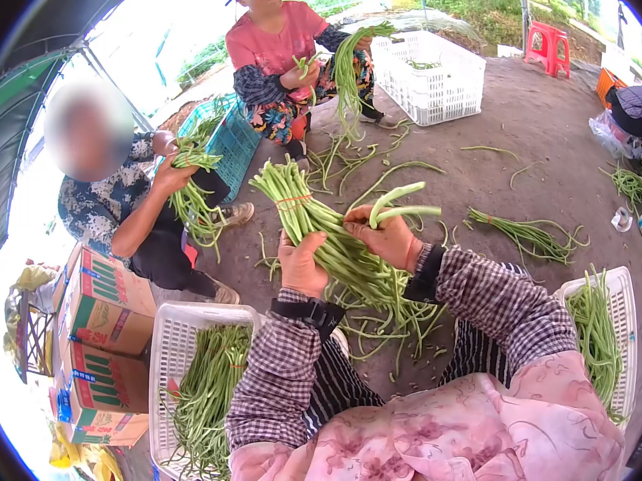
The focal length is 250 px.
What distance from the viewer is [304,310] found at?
31.6 centimetres

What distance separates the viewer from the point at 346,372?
376mm

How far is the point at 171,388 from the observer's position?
0.580 m

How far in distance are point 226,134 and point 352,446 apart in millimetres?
1246

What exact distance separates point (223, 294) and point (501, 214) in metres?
1.086

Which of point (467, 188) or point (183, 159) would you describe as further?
point (467, 188)

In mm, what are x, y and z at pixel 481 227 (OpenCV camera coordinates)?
(557, -47, 726)

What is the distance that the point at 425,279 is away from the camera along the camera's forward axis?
0.993ft

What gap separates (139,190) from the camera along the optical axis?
2.321ft

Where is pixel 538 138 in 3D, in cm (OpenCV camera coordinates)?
(105.3, -50.9, 77.0)

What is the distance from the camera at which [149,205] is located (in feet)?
1.682

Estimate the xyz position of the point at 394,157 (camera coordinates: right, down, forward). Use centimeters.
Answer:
(31.4, -35.8, 98.6)

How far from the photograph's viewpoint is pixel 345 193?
97.6cm

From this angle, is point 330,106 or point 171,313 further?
point 330,106

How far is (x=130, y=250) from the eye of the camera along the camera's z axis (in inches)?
21.16

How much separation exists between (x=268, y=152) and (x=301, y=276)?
42.29 inches

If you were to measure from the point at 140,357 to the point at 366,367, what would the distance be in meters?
1.132

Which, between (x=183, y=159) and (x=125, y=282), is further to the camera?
(x=125, y=282)

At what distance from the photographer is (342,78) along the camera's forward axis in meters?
0.684

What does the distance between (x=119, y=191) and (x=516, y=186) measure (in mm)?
1450

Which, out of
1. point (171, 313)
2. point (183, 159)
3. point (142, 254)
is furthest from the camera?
point (171, 313)

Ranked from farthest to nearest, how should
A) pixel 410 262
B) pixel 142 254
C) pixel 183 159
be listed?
pixel 142 254
pixel 183 159
pixel 410 262

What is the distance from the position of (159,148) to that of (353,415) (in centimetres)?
91.7
